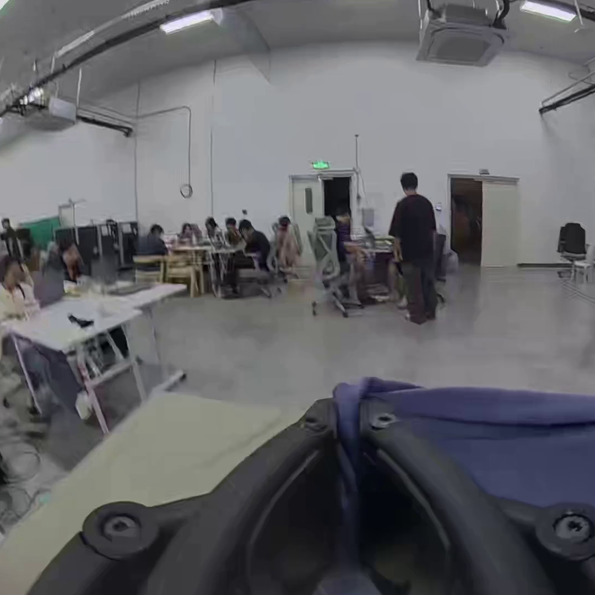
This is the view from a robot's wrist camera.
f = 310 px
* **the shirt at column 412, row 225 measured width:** 50.8 cm
